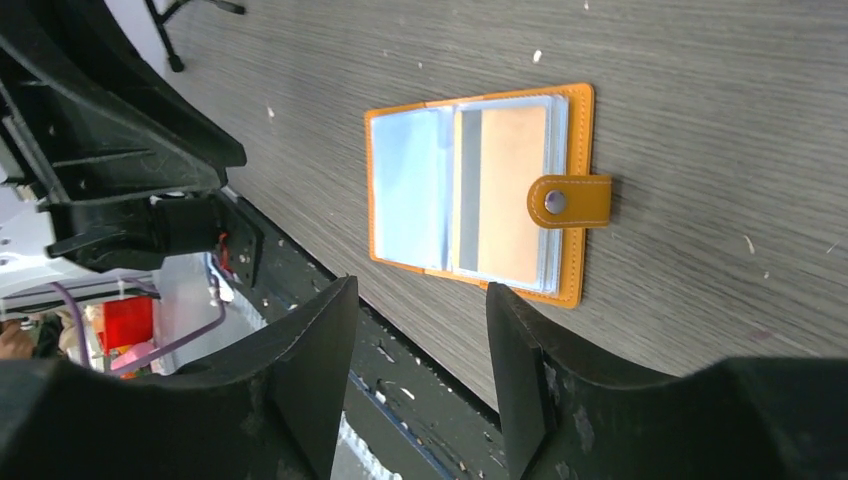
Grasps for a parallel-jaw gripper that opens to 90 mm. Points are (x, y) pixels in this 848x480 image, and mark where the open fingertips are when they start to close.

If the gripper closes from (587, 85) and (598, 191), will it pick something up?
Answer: No

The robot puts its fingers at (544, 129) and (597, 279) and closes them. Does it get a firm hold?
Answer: Yes

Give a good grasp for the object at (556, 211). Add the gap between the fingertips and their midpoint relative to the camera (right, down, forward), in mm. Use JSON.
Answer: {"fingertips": [[565, 123], [583, 275]], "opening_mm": 66, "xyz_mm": [64, -18, 185]}

